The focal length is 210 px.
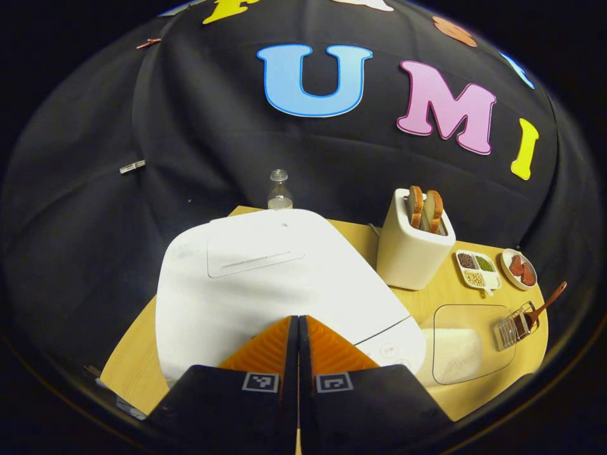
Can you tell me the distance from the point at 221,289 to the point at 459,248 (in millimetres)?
660

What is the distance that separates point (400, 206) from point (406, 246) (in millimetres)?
101

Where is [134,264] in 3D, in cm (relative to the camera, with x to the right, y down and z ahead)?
(-67.5, 16.5, 58.5)

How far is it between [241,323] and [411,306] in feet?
1.19

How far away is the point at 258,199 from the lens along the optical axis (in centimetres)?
64.7

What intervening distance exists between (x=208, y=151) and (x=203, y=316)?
1.985 ft

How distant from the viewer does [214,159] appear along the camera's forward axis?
1.911 ft

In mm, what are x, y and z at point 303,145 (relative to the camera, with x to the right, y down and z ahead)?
(3, -267, 538)

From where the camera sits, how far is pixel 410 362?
107 mm

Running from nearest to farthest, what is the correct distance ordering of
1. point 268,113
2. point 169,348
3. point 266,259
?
point 169,348 → point 266,259 → point 268,113

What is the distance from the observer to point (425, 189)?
0.54 meters

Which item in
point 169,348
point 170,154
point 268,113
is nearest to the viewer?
point 169,348

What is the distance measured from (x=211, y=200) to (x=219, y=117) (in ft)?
1.10

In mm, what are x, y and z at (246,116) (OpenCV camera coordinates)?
(-166, -376, 499)

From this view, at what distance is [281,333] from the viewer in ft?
0.37

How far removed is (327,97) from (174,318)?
61.1 cm

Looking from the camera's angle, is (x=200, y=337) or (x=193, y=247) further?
(x=193, y=247)

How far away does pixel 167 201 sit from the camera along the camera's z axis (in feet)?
2.14

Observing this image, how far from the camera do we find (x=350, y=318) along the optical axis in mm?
149

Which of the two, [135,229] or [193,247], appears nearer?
[193,247]

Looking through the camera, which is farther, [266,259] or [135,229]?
[135,229]

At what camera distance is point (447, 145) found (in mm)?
436

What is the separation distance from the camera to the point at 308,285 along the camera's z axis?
0.18 m
